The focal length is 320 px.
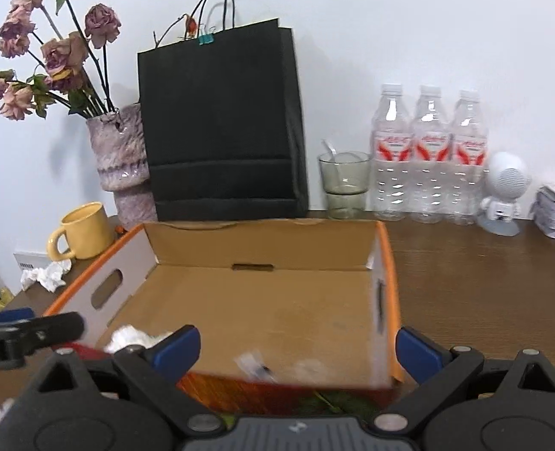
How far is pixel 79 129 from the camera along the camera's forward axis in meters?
0.654

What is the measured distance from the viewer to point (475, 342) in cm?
25.8

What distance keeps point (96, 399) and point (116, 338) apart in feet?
0.913

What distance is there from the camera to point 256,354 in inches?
11.44

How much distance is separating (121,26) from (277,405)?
713 mm

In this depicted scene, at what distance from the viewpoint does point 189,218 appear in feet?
1.749

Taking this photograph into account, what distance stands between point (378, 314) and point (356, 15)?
0.450 meters

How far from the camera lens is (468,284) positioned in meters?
0.340

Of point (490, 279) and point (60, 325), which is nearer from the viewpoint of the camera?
point (60, 325)

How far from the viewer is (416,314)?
310 mm

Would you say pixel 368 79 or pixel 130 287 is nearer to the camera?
pixel 130 287

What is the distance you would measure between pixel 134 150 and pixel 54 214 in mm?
524

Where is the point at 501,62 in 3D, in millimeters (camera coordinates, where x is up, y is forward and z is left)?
(284, 379, -362)

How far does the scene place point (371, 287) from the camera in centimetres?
35.9

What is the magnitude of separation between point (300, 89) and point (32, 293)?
582 mm

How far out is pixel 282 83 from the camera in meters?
0.394

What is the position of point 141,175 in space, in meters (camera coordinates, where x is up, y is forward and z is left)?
(0.094, 0.541, 0.249)

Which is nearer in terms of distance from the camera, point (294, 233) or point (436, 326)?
point (436, 326)

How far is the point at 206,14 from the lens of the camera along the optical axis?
476 mm

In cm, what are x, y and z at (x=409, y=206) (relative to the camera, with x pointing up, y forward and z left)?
(3.4, 50.0, -22.1)

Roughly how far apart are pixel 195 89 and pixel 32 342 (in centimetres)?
40.8

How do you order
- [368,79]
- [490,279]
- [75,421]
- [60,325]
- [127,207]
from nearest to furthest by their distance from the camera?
1. [75,421]
2. [60,325]
3. [490,279]
4. [368,79]
5. [127,207]

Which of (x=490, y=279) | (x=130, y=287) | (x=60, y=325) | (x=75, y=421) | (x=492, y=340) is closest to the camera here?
(x=75, y=421)
